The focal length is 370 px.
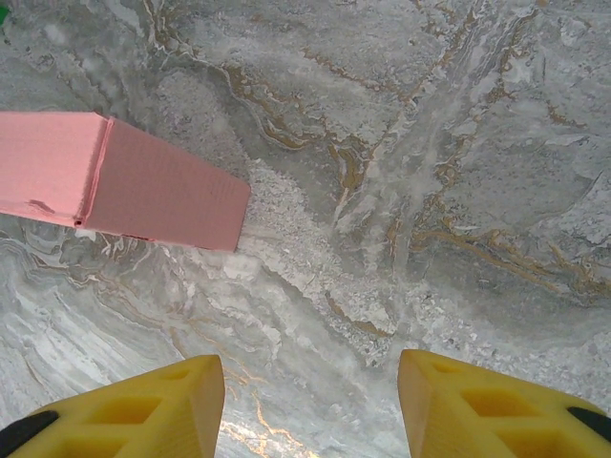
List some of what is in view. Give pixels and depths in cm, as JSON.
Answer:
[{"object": "box", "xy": [143, 186], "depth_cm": 15.0}]

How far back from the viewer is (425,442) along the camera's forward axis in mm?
75

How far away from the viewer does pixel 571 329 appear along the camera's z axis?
0.158 m

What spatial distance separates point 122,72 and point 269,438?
0.272 metres

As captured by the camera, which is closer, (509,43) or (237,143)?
(509,43)

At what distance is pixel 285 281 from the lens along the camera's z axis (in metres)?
0.209

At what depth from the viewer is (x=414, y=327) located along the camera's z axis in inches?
7.14

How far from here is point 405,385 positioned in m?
0.089

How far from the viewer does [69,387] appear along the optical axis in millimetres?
256

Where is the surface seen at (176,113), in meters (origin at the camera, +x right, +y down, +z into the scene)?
(-0.089, -0.080, 0.254)

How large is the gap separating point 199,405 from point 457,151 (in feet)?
0.539

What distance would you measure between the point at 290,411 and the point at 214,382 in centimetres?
12.8

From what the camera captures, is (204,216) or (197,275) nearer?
(204,216)

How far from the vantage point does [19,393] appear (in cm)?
27.2

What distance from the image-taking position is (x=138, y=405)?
7.2 cm

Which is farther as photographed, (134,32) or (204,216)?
(134,32)

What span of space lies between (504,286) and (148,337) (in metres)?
0.208

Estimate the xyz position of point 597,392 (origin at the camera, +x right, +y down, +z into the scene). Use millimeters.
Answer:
(120, 67, 152)
